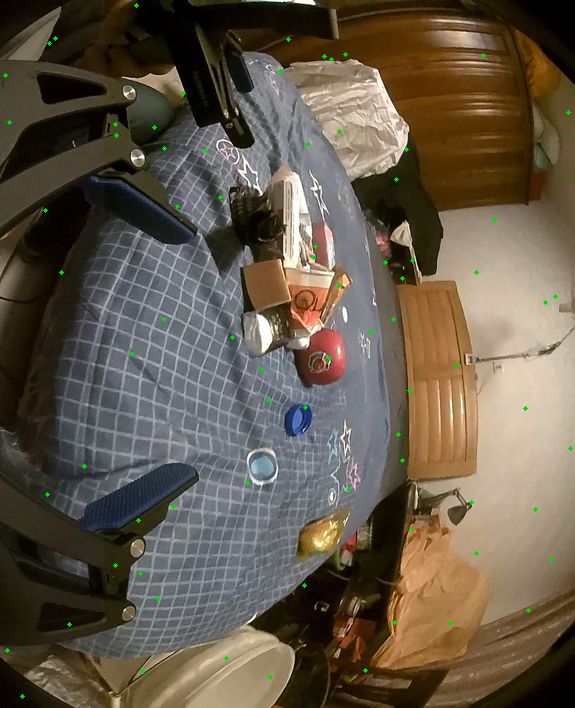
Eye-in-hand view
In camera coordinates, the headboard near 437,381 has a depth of 1652 millimetres.
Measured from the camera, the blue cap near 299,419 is 338 millimetres away.
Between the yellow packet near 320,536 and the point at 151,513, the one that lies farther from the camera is the yellow packet near 320,536.
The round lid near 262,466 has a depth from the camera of 241 millimetres.
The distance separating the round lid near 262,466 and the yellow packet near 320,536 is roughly 162 millimetres.
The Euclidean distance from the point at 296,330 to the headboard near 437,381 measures 1760 millimetres.
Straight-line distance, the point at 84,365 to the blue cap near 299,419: 260 millimetres.
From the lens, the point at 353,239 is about 870 millimetres away.
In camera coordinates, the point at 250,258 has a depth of 290 millimetres.
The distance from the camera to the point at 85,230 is 166 millimetres.
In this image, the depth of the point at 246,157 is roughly 302 millimetres.
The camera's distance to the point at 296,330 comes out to 316 millimetres.
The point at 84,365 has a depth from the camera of 140 millimetres.
